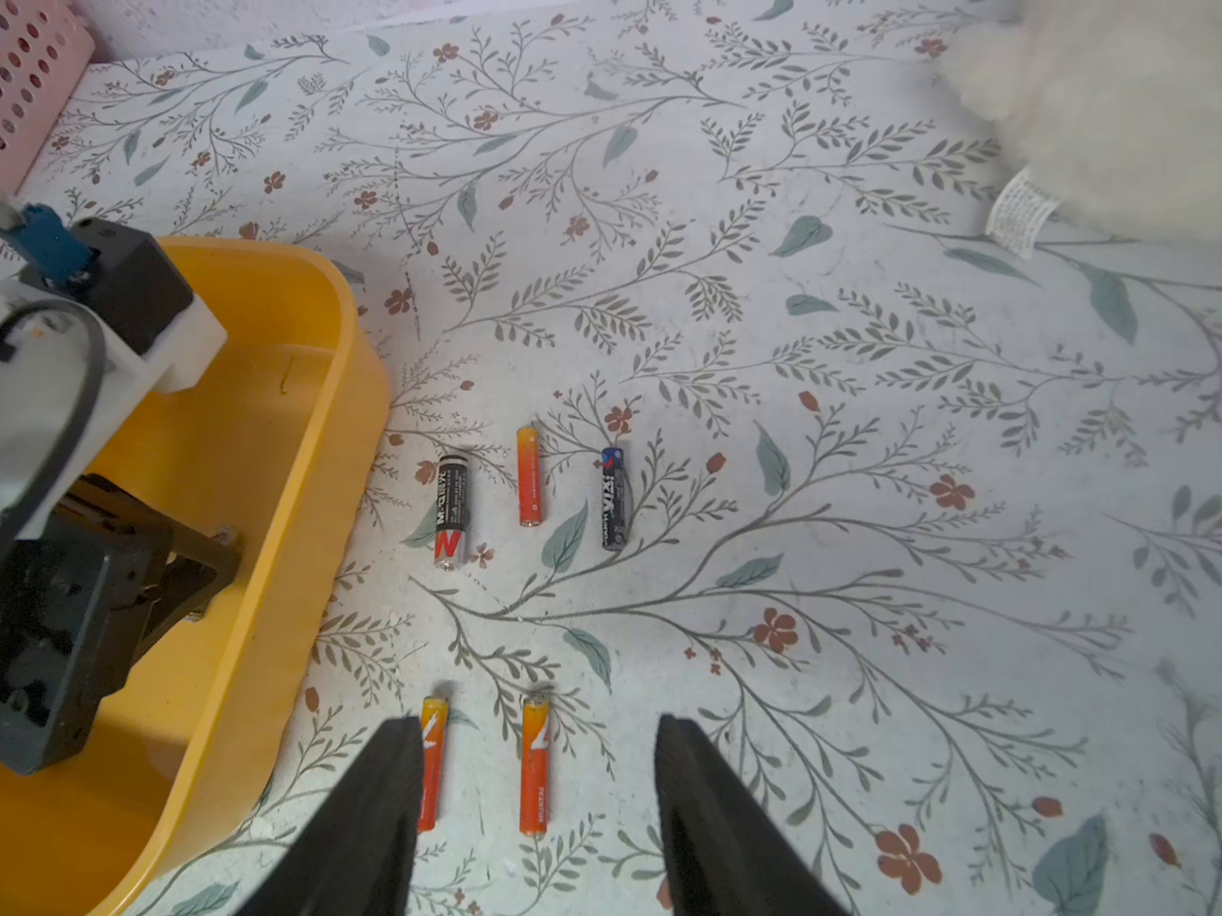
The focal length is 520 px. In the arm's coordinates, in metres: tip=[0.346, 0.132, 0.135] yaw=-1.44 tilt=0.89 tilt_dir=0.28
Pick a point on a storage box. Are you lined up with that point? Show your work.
Storage box: at (297, 547)
Going straight down, the gripper lands at: (595, 725)
Gap right in the image ≈ -0.107 m
Gap up in the image ≈ 0.058 m
Image right, in the arm's axes = (cos(yaw), sin(yaw)) = (cos(-1.44), sin(-1.44)) = (0.130, -0.991)
Image up, in the arm's axes = (-sin(yaw), cos(yaw)) = (0.991, 0.130)
Move = gap right · image right + gap up · image up = -0.107 · (0.130, -0.991) + 0.058 · (0.991, 0.130) = (0.044, 0.114) m
Target = tip + move = (0.346, 0.132) + (0.044, 0.114) = (0.390, 0.246) m
Length of the move = √(0.044² + 0.114²) = 0.122 m
Lined up (within 0.02 m)? 0.122 ≥ 0.02, so no
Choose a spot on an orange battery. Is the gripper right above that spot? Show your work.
Orange battery: at (535, 766)
Going straight down, the gripper lands at: (595, 725)
Gap right in the image ≈ -0.023 m
Gap up in the image ≈ -0.013 m
Image right, in the arm's axes = (cos(yaw), sin(yaw)) = (cos(-1.44), sin(-1.44)) = (0.130, -0.991)
Image up, in the arm's axes = (-sin(yaw), cos(yaw)) = (0.991, 0.130)
Move = gap right · image right + gap up · image up = -0.023 · (0.130, -0.991) + (-0.013) · (0.991, 0.130) = (-0.016, 0.021) m
Target = tip + move = (0.346, 0.132) + (-0.016, 0.021) = (0.330, 0.153) m
Length of the move = √((-0.016)² + 0.021²) = 0.026 m
Lined up (within 0.02 m)? 0.026 ≥ 0.02, so no
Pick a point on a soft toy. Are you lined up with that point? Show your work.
Soft toy: at (1127, 105)
Going straight down, the gripper lands at: (595, 725)
Gap right in the image ≈ 0.212 m
Gap up in the image ≈ 0.198 m
Image right, in the arm's axes = (cos(yaw), sin(yaw)) = (cos(-1.44), sin(-1.44)) = (0.130, -0.991)
Image up, in the arm's axes = (-sin(yaw), cos(yaw)) = (0.991, 0.130)
Move = gap right · image right + gap up · image up = 0.212 · (0.130, -0.991) + 0.198 · (0.991, 0.130) = (0.224, -0.184) m
Target = tip + move = (0.346, 0.132) + (0.224, -0.184) = (0.570, -0.052) m
Length of the move = √(0.224² + (-0.184)²) = 0.290 m
Lined up (within 0.02 m)? 0.290 ≥ 0.02, so no
